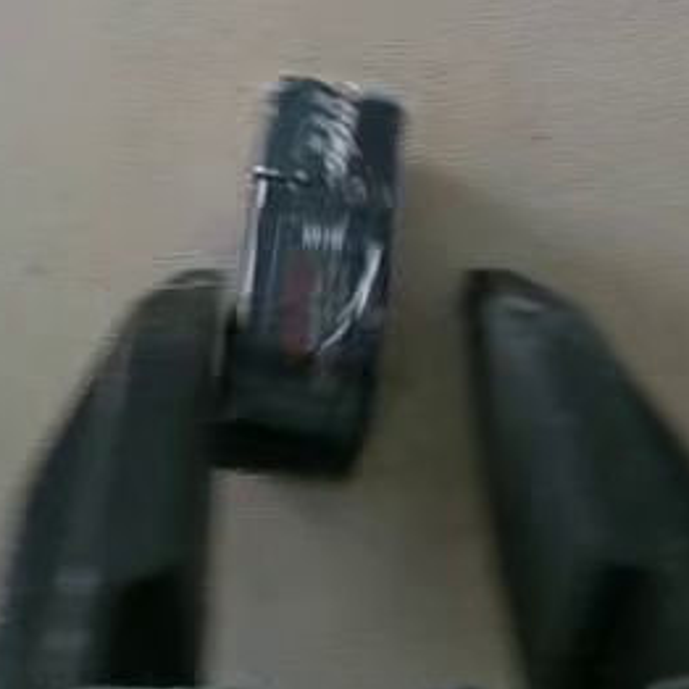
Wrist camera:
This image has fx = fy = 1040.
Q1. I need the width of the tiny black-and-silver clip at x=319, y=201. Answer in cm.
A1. 1.5 cm

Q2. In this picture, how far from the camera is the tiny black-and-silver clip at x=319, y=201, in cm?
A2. 10.6 cm

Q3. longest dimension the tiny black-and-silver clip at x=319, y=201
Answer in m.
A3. 0.041 m

